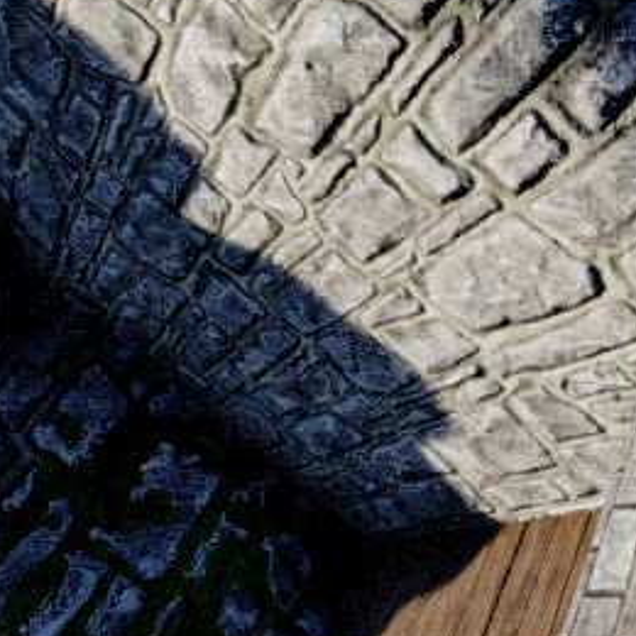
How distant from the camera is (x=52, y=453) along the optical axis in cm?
615

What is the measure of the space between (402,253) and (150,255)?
2046 millimetres

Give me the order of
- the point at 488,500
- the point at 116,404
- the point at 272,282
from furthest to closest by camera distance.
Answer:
1. the point at 116,404
2. the point at 488,500
3. the point at 272,282

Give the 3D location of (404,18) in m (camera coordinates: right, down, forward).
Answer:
(0.33, -1.17, 3.02)

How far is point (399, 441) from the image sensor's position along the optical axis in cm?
553

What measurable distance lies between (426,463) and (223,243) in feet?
7.02

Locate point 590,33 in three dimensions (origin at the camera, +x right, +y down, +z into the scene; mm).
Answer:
(1004, -1066, 2933)

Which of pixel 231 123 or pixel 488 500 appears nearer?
pixel 231 123

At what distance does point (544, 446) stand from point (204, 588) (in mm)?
3139

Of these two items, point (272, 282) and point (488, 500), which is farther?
point (488, 500)

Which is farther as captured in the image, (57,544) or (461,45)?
(57,544)

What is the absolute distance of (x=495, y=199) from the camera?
136 inches

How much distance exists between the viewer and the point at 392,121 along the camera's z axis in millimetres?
3389

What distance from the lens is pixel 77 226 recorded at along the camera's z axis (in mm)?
5513

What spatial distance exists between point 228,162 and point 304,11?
3.76 feet

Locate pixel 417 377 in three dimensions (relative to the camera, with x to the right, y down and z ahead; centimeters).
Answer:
(58, 35, 482)

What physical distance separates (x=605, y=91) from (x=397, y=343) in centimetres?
203

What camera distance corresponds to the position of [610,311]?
364 centimetres

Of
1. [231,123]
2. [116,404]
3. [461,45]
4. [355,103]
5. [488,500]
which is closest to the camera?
[461,45]

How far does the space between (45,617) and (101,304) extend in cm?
242

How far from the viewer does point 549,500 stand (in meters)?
5.13

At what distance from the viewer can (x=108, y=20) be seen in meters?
3.76

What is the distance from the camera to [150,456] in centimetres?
651
